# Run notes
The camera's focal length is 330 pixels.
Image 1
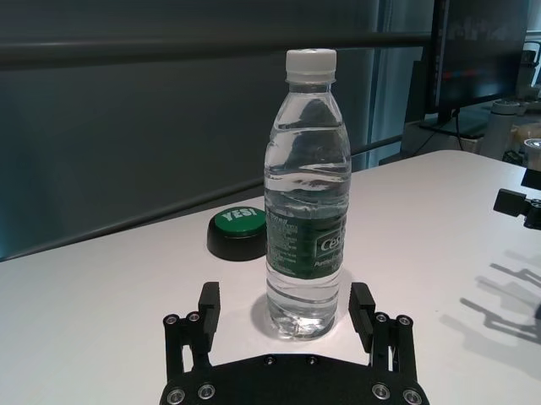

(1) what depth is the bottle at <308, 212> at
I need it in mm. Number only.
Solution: 220
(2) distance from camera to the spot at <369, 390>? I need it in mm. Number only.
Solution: 96
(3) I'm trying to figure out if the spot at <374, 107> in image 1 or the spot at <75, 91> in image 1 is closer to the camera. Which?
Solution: spot at <75, 91> in image 1
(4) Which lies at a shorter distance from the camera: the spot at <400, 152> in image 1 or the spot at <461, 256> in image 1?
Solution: spot at <461, 256> in image 1
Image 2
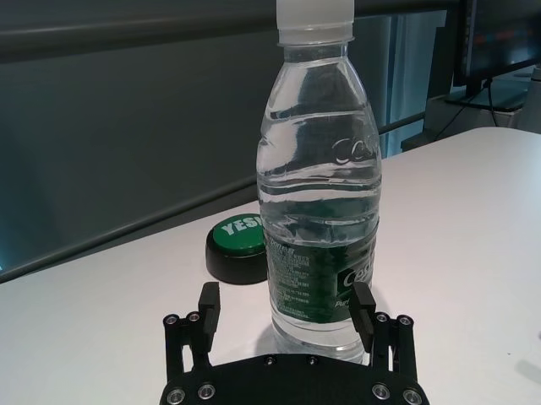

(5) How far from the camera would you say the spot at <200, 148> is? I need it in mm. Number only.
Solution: 842
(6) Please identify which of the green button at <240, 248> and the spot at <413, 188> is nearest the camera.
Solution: green button at <240, 248>
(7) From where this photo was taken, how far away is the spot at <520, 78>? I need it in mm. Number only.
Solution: 972
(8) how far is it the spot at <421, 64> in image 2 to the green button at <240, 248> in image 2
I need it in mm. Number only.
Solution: 1168
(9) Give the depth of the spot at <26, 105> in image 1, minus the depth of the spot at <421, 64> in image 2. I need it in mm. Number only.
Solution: -504
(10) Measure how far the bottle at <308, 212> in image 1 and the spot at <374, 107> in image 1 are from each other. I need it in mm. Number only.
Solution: 1245
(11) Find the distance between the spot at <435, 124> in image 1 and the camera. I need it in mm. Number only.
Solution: 1100
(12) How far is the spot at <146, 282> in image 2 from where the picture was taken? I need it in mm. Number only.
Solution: 316
